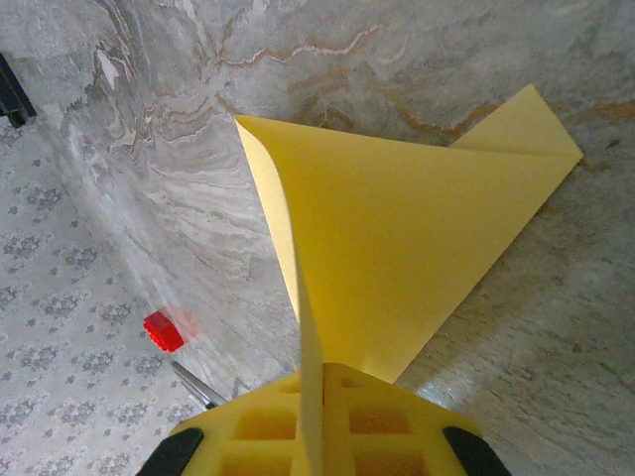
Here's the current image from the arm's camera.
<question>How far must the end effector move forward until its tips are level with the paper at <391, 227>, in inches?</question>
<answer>Around 0.4 inches forward.</answer>
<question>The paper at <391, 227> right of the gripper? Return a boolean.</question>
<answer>true</answer>
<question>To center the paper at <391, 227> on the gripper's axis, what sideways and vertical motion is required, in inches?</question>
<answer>It's 0.6 inches right and 1.5 inches up.</answer>
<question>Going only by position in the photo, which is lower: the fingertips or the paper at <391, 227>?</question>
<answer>The fingertips are lower in the photo.</answer>
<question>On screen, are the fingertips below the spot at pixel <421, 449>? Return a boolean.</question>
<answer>False.</answer>
